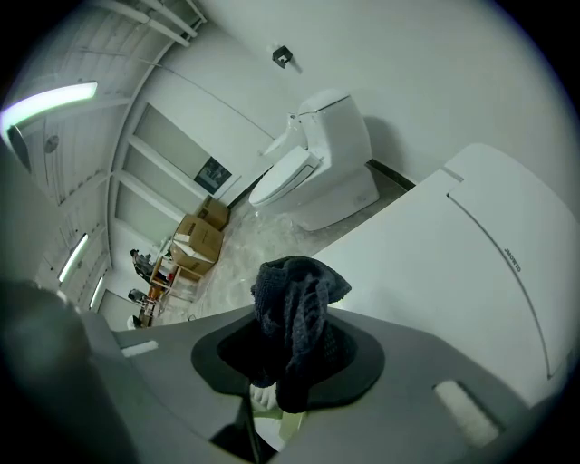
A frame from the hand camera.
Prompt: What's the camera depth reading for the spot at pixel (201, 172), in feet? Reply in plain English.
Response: The spot at pixel (201, 172) sits 7.5 feet from the camera.

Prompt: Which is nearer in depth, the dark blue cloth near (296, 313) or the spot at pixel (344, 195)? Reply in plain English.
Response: Comparing the dark blue cloth near (296, 313) with the spot at pixel (344, 195), the nearer to the camera is the dark blue cloth near (296, 313).

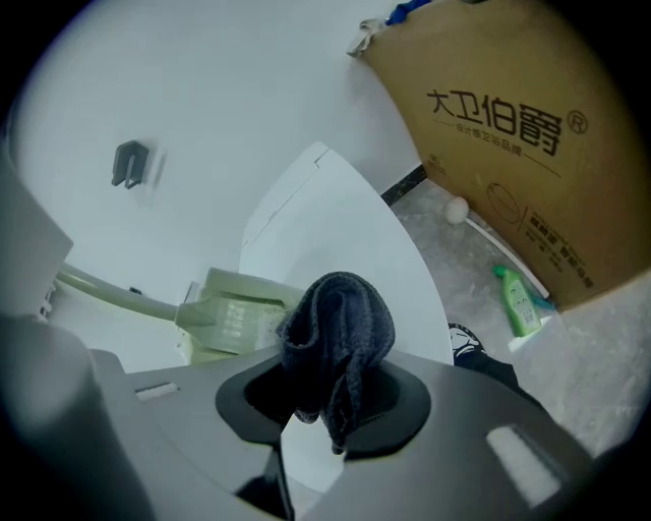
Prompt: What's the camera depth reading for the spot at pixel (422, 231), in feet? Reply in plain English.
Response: The spot at pixel (422, 231) sits 1.9 feet from the camera.

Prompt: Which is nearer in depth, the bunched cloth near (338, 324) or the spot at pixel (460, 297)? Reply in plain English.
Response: Comparing the bunched cloth near (338, 324) with the spot at pixel (460, 297), the nearer to the camera is the bunched cloth near (338, 324).

